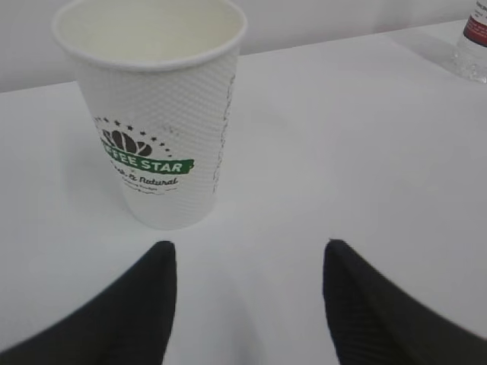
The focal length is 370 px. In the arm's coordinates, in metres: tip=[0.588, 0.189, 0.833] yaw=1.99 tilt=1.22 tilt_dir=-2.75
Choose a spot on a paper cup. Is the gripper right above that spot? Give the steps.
Paper cup: at (160, 114)
Spot straight below the gripper: below the picture
Offset right in the picture: about -0.038 m
Offset up in the picture: about 0.064 m
Picture right, in the arm's axes = (cos(yaw), sin(yaw)) = (cos(1.99), sin(1.99)) = (-0.407, 0.913)
Picture up, in the arm's axes = (-sin(yaw), cos(yaw)) = (-0.913, -0.407)
Move = offset right * picture right + offset up * picture up = -0.038 * (-0.407, 0.913) + 0.064 * (-0.913, -0.407) = (-0.043, -0.061) m
Goal = tip + move = (0.588, 0.189) + (-0.043, -0.061) = (0.545, 0.128) m
Distance to move = sqrt((-0.043)^2 + (-0.061)^2) = 0.075 m
Lined up (within 0.02 m)? 0.075 >= 0.02, so no
